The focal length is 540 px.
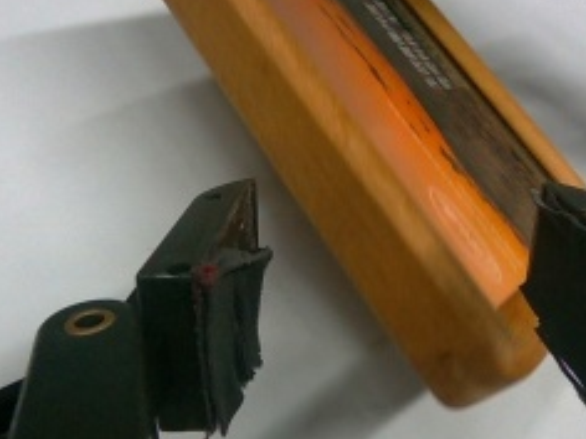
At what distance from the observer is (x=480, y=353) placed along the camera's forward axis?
0.091 meters

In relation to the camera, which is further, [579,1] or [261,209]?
[579,1]

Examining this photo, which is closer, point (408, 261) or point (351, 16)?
point (408, 261)

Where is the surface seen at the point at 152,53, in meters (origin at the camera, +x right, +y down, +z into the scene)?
(-0.056, -0.067, 0.221)

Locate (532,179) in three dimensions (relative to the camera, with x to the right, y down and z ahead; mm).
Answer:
(79, -13, 170)

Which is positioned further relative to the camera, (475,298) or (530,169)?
(530,169)

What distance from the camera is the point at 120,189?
0.581ft

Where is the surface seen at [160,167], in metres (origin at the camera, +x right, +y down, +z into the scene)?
(-0.044, -0.018, 0.186)

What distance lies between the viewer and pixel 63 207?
16.9 cm

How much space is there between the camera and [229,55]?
0.131 meters

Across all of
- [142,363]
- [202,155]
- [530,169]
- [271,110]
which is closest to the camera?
[142,363]

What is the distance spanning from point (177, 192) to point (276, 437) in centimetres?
8.4

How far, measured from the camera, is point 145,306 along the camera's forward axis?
71 millimetres

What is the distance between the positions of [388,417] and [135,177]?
109 millimetres

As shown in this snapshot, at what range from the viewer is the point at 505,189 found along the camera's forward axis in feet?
0.521

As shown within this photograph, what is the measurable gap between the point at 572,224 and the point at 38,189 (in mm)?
150

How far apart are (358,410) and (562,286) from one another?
8.0 cm

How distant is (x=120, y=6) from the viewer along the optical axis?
9.23 inches

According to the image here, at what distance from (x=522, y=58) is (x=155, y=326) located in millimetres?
284

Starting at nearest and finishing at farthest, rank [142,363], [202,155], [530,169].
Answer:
[142,363] → [530,169] → [202,155]

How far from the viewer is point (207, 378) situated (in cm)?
7.4

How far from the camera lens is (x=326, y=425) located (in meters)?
0.145

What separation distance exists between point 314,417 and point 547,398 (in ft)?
0.249
